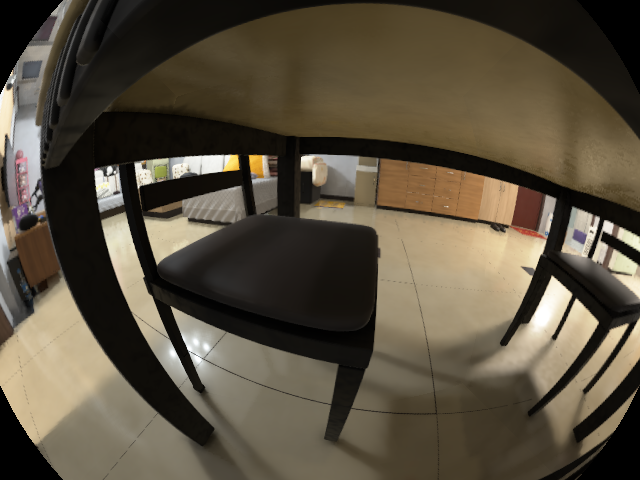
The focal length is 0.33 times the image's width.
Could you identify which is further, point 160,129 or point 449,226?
point 449,226

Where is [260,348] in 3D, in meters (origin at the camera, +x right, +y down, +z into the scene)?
(-0.220, 0.401, 0.692)

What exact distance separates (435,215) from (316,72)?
126.18 inches

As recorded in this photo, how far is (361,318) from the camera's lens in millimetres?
231

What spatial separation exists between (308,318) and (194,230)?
6.829 ft

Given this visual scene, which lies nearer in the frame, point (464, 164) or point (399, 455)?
point (399, 455)

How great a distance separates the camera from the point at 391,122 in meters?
0.39

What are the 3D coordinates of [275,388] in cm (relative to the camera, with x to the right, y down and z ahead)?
(-13.9, 46.3, 53.8)

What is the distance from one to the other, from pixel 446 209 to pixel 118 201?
5.46 meters

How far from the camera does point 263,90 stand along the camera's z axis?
0.23 m

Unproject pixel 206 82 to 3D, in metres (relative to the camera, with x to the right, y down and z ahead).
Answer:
(-0.130, -0.180, 0.170)

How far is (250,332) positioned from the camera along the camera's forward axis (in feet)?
0.83

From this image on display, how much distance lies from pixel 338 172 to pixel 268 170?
4.365ft

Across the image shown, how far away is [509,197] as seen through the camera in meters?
2.40

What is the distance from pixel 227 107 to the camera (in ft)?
0.95

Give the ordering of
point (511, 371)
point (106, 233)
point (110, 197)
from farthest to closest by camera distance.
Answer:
point (110, 197), point (106, 233), point (511, 371)

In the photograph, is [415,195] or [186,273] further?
[415,195]

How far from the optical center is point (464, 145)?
0.47 metres

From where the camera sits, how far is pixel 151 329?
26.05 inches

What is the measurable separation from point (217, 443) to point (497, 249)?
2.59 m

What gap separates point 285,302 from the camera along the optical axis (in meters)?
0.25

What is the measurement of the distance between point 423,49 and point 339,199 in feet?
11.53

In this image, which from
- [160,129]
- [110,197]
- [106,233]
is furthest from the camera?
[110,197]
